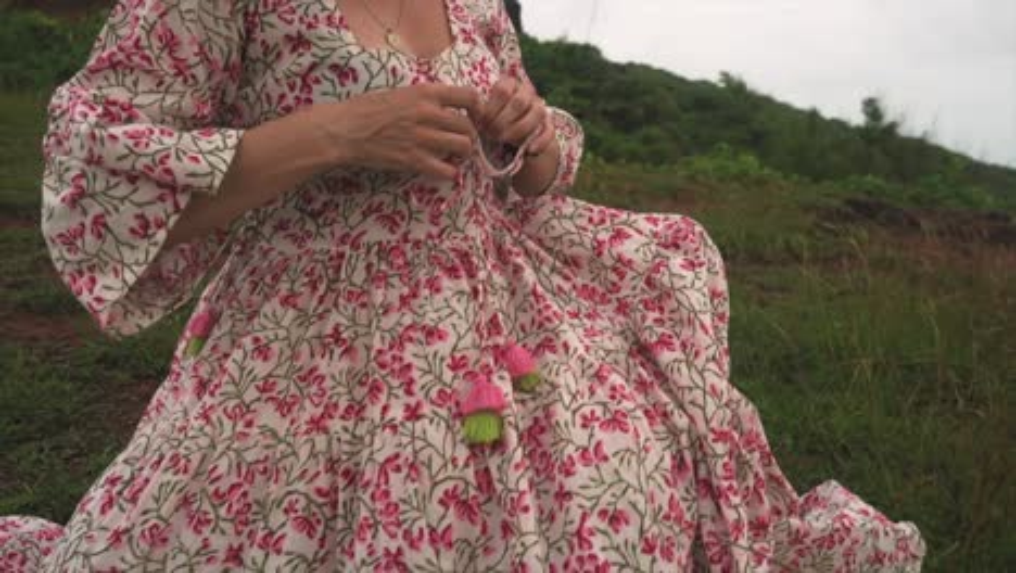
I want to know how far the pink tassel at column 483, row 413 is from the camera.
1.4 m.
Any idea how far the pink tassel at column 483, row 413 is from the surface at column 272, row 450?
0.2 m.
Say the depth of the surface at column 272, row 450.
1.4 m.
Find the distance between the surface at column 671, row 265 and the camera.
1.6 m.
